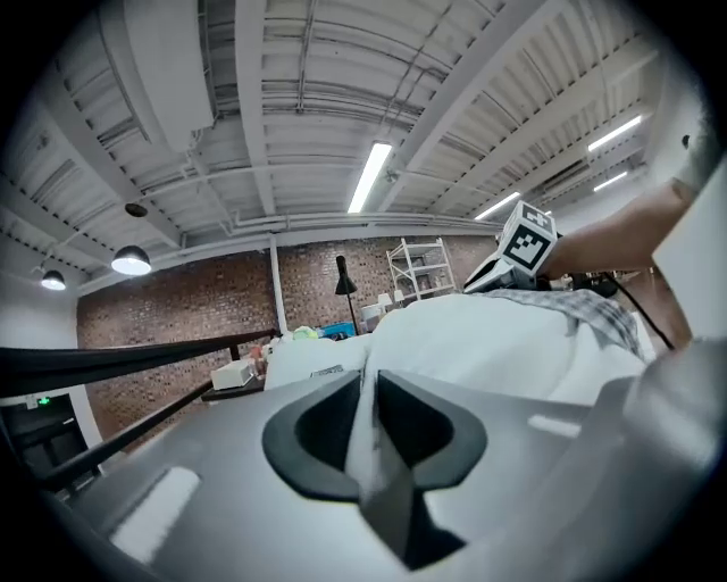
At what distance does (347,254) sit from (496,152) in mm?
3269

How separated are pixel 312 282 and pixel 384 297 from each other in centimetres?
128.4

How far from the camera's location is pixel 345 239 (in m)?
3.23

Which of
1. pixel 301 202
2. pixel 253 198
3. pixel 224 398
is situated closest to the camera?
pixel 224 398

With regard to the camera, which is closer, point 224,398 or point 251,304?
point 224,398

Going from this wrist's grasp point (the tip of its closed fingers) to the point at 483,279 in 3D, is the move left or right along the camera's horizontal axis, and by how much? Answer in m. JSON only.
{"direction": "right", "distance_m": 0.206}

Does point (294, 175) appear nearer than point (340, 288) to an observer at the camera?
No

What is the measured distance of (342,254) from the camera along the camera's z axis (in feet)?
10.42

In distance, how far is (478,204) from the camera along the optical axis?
153.79 inches

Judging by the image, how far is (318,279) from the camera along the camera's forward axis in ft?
9.61

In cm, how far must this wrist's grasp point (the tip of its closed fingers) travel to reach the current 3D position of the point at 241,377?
77.9

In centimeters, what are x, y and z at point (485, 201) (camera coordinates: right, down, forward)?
(307.1, -227.3, 380.8)

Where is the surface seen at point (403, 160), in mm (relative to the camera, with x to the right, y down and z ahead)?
(463, -1728, 2027)

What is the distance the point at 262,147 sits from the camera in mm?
1365

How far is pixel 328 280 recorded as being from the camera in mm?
2985

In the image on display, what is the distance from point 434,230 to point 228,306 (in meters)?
4.61

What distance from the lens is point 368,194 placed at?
9.721ft

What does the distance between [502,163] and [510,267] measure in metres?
3.43

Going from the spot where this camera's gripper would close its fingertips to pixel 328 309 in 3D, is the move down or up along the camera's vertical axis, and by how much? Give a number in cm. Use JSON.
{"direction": "down", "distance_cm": 33.2}

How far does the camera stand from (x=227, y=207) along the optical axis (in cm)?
209.5

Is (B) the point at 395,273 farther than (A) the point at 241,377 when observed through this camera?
Yes

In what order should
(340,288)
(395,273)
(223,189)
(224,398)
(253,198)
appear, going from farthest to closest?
(395,273) > (253,198) > (223,189) > (340,288) > (224,398)

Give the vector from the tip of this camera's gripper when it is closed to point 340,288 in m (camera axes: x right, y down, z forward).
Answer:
(-0.174, -0.048, 0.845)

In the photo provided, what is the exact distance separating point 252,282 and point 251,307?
1.371ft

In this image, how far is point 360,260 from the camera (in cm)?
326.5

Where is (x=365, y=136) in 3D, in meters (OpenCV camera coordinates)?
(-0.059, -1.873, 1.748)

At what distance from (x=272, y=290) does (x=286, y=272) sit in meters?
0.39
